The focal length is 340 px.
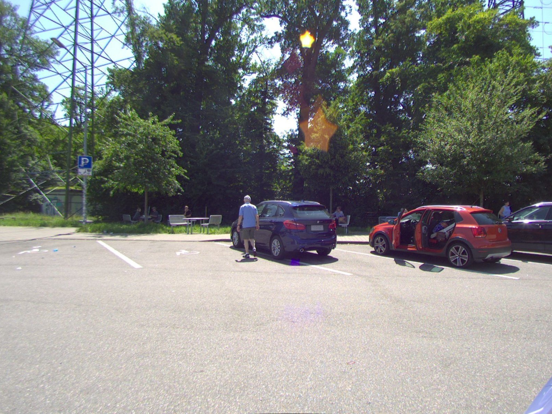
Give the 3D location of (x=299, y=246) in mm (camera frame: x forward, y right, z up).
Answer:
(8803, 615, -988)

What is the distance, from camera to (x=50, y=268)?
7.86m

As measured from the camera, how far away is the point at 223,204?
2868cm

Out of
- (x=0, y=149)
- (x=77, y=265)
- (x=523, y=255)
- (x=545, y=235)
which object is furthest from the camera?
(x=0, y=149)

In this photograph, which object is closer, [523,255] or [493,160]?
[523,255]

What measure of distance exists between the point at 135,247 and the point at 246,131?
57.7 feet

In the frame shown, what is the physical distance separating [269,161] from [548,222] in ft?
66.9

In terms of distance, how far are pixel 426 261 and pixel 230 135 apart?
22.2 metres

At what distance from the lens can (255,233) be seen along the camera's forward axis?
32.0 ft

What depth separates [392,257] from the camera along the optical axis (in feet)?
31.4

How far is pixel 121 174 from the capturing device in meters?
17.5

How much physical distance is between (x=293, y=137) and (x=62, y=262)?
74.9 feet

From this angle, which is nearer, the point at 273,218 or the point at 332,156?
the point at 273,218

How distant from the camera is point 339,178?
59.8ft

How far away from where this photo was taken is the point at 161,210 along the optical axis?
1140 inches

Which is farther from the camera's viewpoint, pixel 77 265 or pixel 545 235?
pixel 545 235

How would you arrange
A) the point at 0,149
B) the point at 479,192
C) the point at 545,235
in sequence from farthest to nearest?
1. the point at 0,149
2. the point at 479,192
3. the point at 545,235

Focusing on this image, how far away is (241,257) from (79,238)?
8.58 m

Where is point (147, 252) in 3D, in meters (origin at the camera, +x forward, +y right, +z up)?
(10.45, -3.84, -1.31)

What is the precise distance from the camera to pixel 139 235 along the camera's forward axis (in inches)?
601

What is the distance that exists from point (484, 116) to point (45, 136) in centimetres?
6727

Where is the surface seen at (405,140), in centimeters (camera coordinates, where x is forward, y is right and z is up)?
(2491, 962, 476)

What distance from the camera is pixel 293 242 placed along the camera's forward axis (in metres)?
8.83
